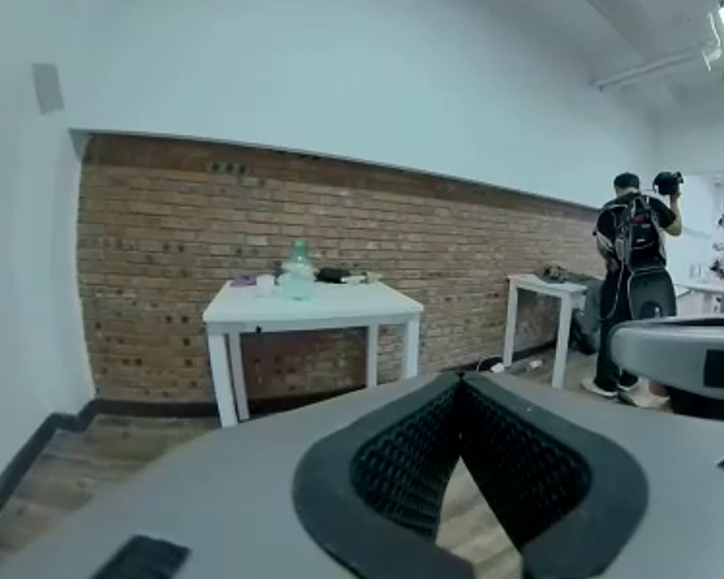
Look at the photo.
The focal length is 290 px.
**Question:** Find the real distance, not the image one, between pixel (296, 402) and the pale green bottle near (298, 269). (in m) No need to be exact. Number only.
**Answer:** 0.9

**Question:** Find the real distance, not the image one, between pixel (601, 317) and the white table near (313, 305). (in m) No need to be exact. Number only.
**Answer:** 1.7

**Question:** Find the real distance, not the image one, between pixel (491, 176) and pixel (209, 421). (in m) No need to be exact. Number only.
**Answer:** 2.3

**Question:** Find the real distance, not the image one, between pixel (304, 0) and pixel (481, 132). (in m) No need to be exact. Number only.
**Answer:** 1.4

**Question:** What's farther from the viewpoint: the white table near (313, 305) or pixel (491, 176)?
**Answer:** pixel (491, 176)

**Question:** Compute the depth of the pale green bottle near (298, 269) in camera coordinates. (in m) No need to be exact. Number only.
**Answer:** 1.3

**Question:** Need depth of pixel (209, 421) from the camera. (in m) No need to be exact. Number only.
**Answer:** 1.6

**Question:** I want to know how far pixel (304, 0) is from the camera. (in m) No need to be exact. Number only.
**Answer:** 1.2

